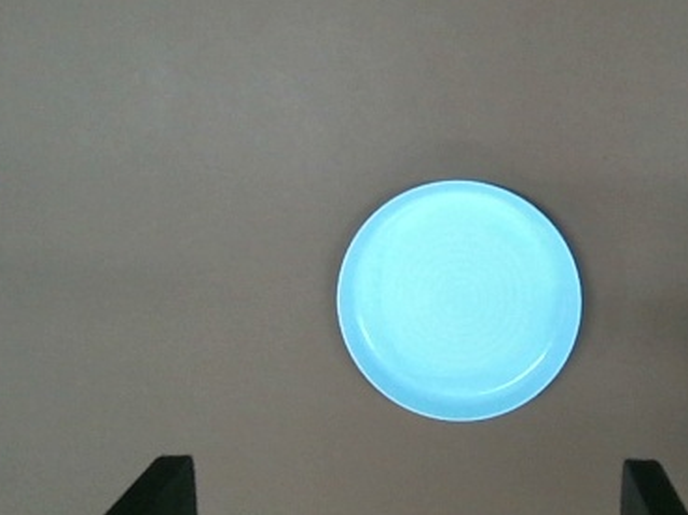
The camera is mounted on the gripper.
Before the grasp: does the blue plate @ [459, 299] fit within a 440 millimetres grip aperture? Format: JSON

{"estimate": true}

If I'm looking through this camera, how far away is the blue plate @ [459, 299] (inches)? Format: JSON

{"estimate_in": 22.2}

